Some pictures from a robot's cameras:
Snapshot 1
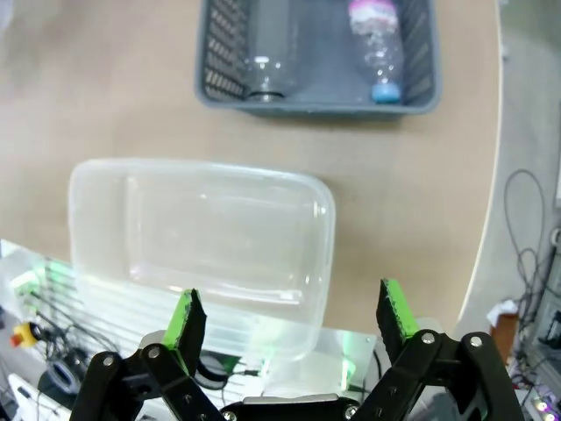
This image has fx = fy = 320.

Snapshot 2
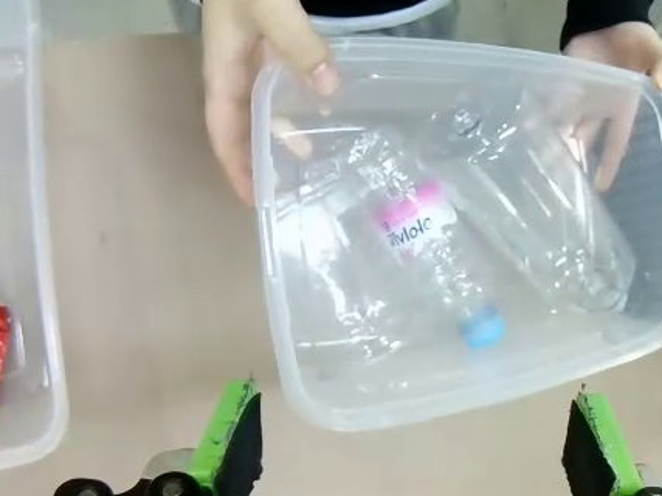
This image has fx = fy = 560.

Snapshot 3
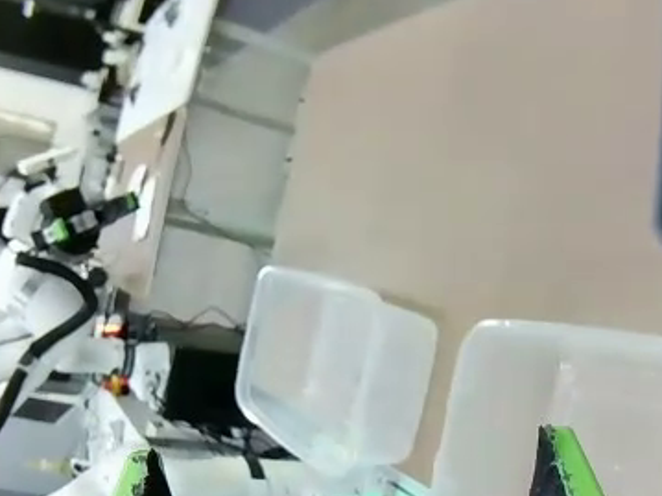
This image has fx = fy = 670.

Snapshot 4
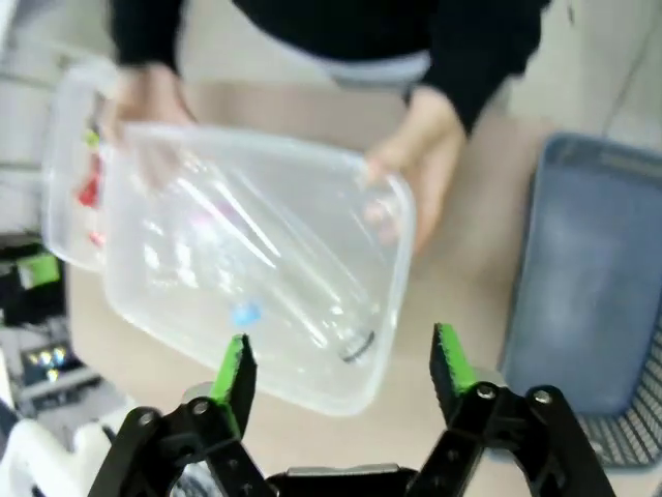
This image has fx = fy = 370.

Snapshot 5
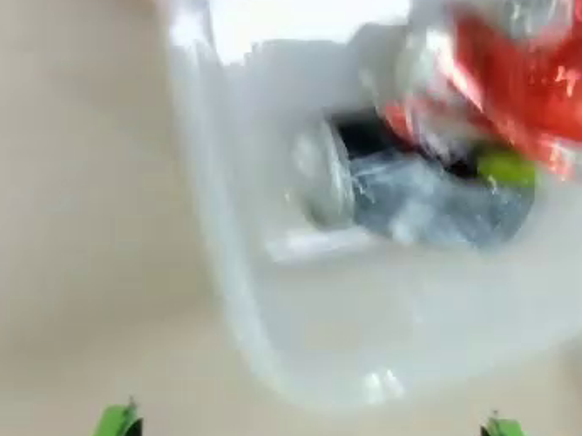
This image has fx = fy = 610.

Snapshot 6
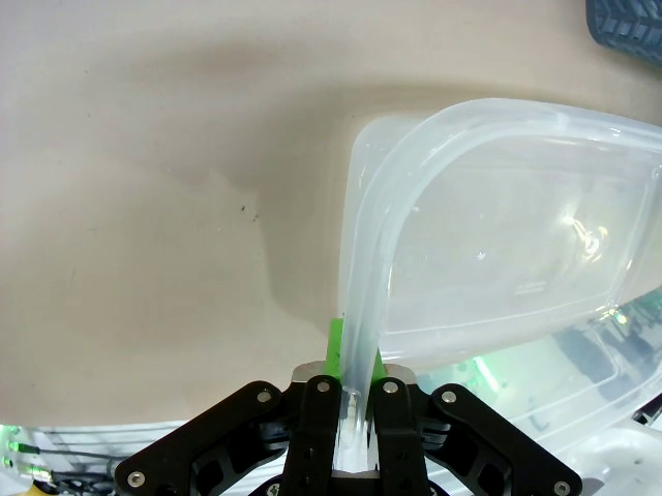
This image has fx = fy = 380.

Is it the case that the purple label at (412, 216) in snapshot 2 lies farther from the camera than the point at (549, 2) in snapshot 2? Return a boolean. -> false
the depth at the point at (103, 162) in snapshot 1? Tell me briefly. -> The depth is 34.2 centimeters.
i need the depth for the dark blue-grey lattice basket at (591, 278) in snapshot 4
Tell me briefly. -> The camera is 35.9 centimeters from the dark blue-grey lattice basket at (591, 278) in snapshot 4.
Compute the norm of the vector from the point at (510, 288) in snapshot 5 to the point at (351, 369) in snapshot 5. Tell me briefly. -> Around 13.9 centimeters.
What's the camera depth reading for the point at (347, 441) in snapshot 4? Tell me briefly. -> 48.8 centimeters, roughly.
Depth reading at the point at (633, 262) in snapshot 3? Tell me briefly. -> Depth: 52.6 centimeters.
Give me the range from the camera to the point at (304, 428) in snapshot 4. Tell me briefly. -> 51.2 centimeters.
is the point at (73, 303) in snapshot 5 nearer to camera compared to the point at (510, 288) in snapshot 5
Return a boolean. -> true
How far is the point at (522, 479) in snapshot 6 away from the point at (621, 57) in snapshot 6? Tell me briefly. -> Around 29.0 centimeters, point to point.
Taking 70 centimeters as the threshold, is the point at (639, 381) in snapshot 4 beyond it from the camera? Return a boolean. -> false
